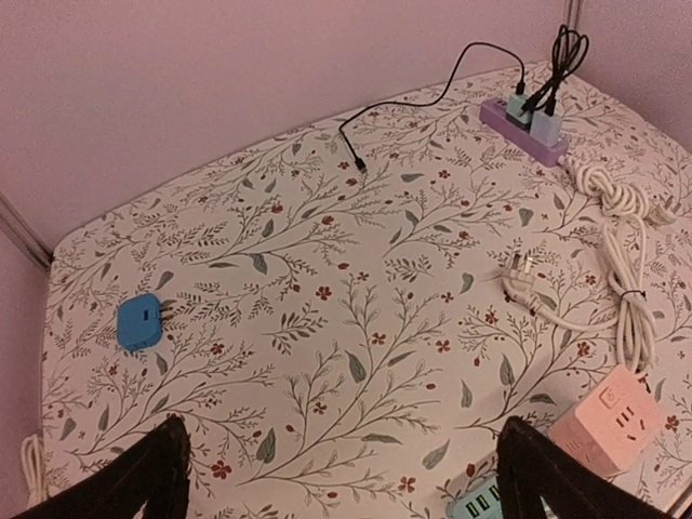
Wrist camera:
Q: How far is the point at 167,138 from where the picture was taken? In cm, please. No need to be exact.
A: It's roughly 51 centimeters from the lens.
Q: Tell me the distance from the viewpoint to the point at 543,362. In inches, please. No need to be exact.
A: I'd estimate 12 inches.
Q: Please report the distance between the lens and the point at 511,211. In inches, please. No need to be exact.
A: 17 inches, roughly.
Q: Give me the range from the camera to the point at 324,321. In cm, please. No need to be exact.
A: Its depth is about 37 centimeters.
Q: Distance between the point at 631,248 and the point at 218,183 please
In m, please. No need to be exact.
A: My estimate is 0.59 meters.
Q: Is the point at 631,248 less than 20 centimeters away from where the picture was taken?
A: no
